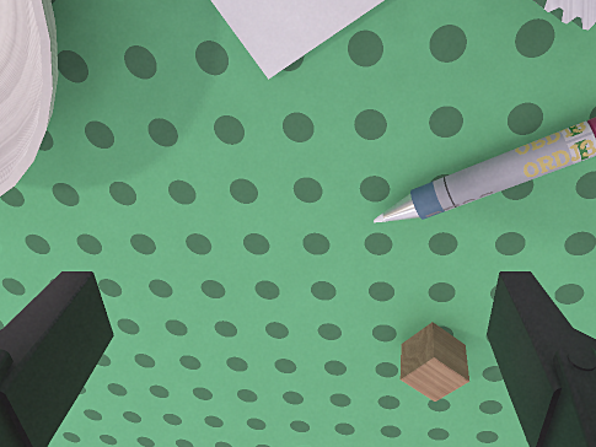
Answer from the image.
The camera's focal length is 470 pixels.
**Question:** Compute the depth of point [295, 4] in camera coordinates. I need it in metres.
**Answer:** The depth of point [295, 4] is 0.158 metres.

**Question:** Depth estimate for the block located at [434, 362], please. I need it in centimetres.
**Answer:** Measured from the camera, the block located at [434, 362] is 21.4 centimetres away.

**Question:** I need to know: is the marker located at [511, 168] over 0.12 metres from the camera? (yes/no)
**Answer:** yes

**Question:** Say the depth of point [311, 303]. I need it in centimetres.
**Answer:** Point [311, 303] is at a depth of 24.1 centimetres.

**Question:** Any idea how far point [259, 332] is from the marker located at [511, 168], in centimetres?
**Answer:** In the real scene, point [259, 332] and the marker located at [511, 168] are separated by 15.8 centimetres, point to point.

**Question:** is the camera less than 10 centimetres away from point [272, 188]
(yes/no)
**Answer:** no

